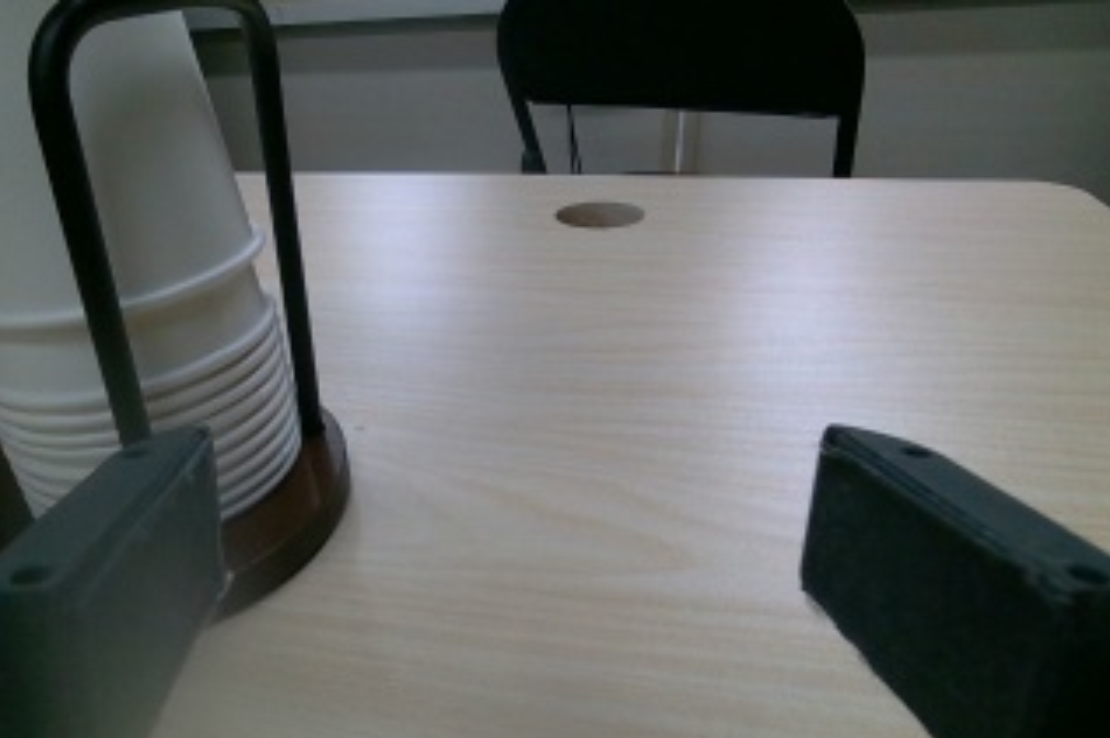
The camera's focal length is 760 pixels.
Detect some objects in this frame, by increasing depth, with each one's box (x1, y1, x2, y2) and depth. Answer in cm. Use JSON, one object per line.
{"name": "black wire cup holder", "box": [28, 0, 350, 612], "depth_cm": 18.7}
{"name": "black chair", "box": [497, 0, 865, 178], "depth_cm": 84.0}

